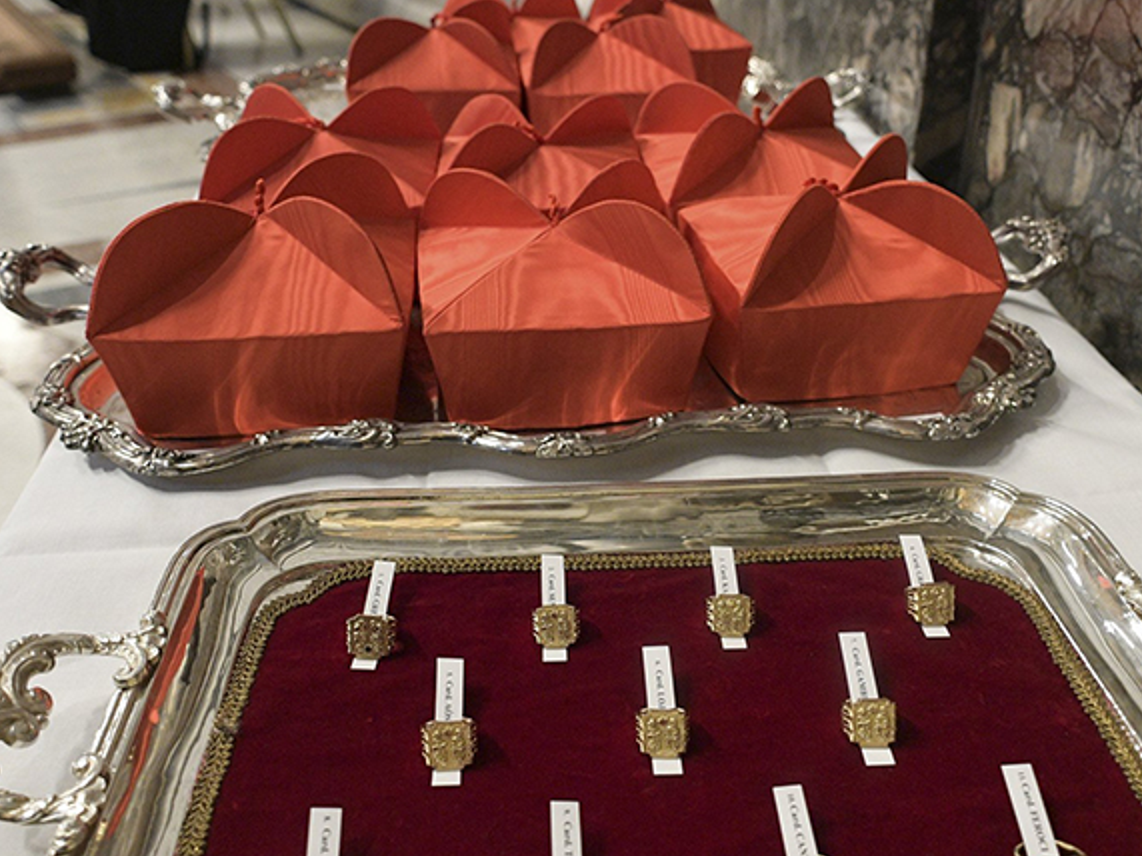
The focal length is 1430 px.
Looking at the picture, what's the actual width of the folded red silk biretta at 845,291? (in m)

0.166 meters.

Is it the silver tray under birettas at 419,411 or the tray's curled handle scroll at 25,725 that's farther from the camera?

The silver tray under birettas.

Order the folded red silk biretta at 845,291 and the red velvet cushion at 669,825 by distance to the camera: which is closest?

The red velvet cushion.

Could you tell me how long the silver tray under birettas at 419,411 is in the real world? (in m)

0.590 meters.

